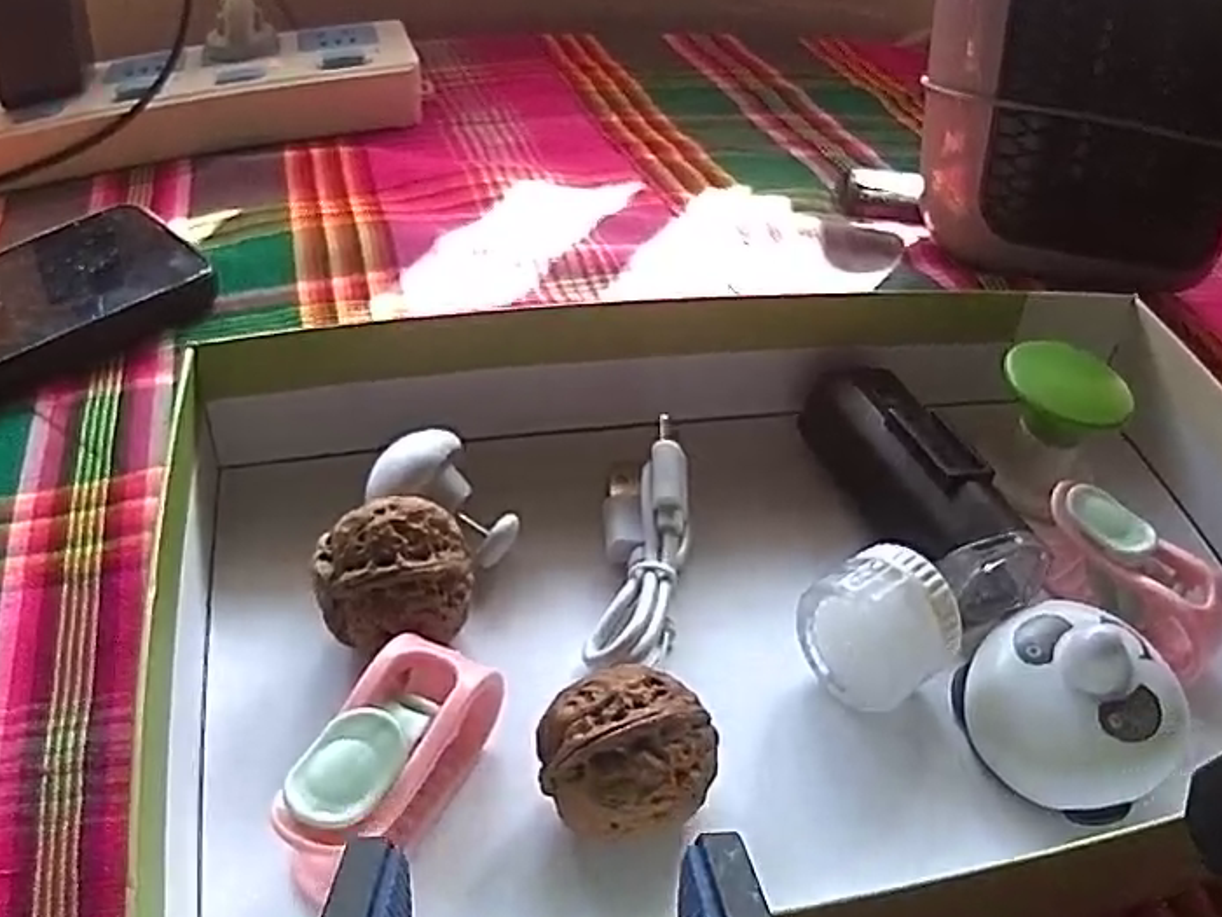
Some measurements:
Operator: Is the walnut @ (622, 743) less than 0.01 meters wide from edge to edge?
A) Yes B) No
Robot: B
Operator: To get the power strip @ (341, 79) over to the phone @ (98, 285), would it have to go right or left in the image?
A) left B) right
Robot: A
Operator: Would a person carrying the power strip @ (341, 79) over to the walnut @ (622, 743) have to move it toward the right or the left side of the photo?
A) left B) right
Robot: B
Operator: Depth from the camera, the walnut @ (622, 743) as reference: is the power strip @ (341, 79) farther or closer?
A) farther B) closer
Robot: A
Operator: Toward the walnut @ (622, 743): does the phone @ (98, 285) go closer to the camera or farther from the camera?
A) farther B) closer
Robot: B
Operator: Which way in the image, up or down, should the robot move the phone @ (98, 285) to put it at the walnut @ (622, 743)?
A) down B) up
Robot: A
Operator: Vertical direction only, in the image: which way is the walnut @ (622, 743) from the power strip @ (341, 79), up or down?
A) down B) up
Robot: A
